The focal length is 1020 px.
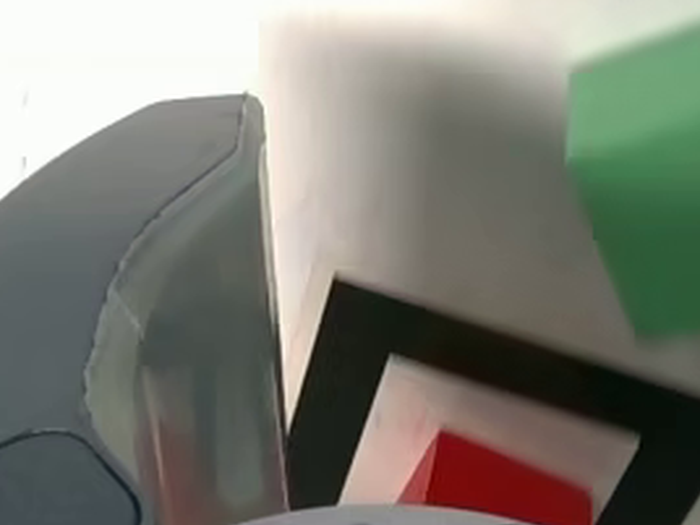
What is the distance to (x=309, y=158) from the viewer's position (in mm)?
224

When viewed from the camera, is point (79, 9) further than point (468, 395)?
No

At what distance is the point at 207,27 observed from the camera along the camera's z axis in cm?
21.2

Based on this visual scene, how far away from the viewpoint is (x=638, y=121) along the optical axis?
6.60 inches

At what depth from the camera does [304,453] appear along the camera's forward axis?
271mm

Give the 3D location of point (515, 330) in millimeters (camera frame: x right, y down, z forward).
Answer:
(37, 15, 237)

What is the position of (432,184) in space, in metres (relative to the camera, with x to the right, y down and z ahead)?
(0.017, -0.017, 0.221)

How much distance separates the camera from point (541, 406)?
0.811 feet

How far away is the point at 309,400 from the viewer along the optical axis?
26.1 centimetres

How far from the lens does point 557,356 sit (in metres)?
0.239

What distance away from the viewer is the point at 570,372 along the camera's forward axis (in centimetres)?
24.1

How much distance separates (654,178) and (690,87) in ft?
0.057

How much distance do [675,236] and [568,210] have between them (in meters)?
0.047

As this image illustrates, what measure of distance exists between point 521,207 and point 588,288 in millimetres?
24

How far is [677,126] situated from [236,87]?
9.5 centimetres

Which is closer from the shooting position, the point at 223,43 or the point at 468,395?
the point at 223,43

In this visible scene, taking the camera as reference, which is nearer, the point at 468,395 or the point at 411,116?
the point at 411,116

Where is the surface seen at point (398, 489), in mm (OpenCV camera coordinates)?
(12, 59, 272)

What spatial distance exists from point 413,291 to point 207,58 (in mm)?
71

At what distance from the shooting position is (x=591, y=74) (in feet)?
0.635

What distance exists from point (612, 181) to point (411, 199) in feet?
0.205
